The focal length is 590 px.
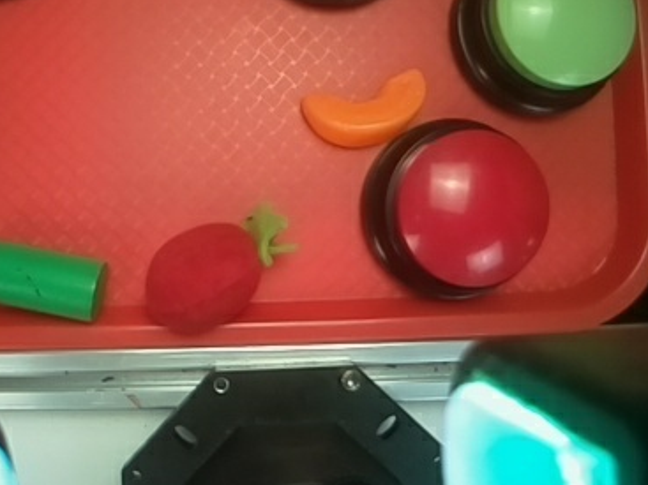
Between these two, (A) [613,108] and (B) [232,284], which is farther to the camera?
(A) [613,108]

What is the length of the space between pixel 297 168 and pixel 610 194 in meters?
0.161

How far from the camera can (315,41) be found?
11.28 inches

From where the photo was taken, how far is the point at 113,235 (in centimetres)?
27.2

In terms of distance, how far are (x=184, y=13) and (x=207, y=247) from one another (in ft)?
0.396

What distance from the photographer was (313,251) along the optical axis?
288 millimetres

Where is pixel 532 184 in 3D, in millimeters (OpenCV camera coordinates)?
(92, -26, 269)

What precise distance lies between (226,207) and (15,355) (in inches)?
5.03

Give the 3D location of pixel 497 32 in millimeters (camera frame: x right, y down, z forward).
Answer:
(78, -94, 268)

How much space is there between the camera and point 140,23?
0.274 m

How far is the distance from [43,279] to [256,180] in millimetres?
110

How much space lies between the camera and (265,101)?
283 millimetres

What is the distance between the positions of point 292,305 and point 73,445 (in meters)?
0.128

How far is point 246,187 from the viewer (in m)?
0.282

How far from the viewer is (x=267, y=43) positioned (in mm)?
283

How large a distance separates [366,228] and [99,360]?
14.5 centimetres

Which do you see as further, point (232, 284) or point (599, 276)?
point (599, 276)

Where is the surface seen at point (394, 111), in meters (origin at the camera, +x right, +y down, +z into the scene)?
(0.034, -0.061, 0.279)

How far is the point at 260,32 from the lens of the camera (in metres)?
0.283

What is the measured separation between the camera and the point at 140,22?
10.80 inches
